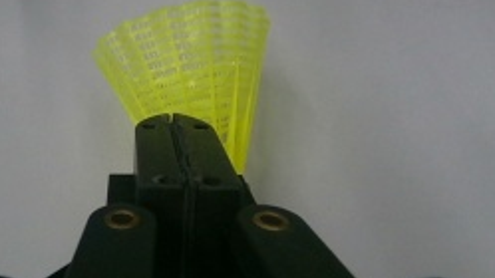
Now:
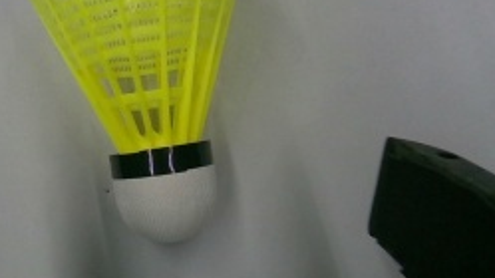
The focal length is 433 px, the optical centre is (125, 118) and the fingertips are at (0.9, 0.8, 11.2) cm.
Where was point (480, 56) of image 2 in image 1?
[449, 118]
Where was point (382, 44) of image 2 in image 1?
[373, 111]
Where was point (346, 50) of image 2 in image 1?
[346, 116]
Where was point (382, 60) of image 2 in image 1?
[374, 123]
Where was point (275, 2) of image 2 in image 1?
[288, 83]
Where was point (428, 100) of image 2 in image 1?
[413, 151]
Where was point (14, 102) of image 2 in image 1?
[89, 163]
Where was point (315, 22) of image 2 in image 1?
[320, 97]
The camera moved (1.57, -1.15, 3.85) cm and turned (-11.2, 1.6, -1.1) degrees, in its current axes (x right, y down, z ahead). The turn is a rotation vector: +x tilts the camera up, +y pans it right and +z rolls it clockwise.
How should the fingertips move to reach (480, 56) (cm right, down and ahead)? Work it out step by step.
Same point in image 1: (449, 118)
Lens distortion: small
Corrected for the turn = (449, 118) rotated by (11.2, -1.6, 1.1) degrees = (437, 39)
Parallax in x = 437 - 480 = -43 px
Pixels from centre = 437 - 125 = 312 px
Depth = (focal length * move right - pixels from centre * move ahead) / parallax = (433 * 1.57 - 312 * 3.85) / (-43) = (679.81 - 1201.2) / (-43) = -521.39 / (-43) = 12.1 cm
Right of the camera = (x - centre x) * depth / focal length = (480 - 125) * 12.1 / 433 = 9.9 cm
Down from the camera = (y - centre y) * depth / focal length = (56 - 118) * 12.1 / 433 = -1.7 cm
From the fingertips = (right, down, depth) - fingertips = (9.9, -1.7, 12.1) - (0.9, 0.8, 11.2) = (9.0, -2.5, 0.9) cm
Between the fingers? no
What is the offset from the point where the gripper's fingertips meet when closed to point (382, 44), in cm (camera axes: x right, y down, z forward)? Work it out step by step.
Same point in image 1: (373, 111)
Lens distortion: small
Corrected for the turn = (373, 111) rotated by (11.2, -1.6, 1.1) degrees = (363, 30)
Parallax in x = 363 - 382 = -19 px
Pixels from centre = 363 - 125 = 238 px
Depth = (focal length * move right - pixels from centre * move ahead) / parallax = (433 * 1.57 - 238 * 3.85) / (-19) = (679.81 - 916.3) / (-19) = -236.49 / (-19) = 12.4 cm
Right of the camera = (x - centre x) * depth / focal length = (382 - 125) * 12.4 / 433 = 7.4 cm
Down from the camera = (y - centre y) * depth / focal length = (44 - 118) * 12.4 / 433 = -2.1 cm
From the fingertips = (right, down, depth) - fingertips = (7.4, -2.1, 12.4) - (0.9, 0.8, 11.2) = (6.5, -2.9, 1.2) cm
Between the fingers? no
